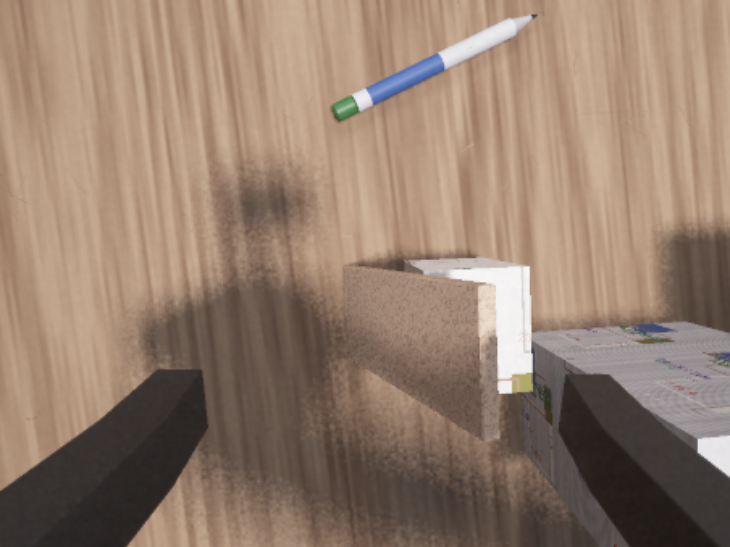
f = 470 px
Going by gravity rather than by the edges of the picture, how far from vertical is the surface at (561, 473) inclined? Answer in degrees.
0

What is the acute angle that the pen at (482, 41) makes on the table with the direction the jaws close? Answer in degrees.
28

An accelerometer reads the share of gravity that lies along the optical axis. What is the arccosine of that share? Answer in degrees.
5

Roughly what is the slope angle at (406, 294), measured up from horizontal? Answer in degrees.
69

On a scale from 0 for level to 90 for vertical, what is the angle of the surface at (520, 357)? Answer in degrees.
0

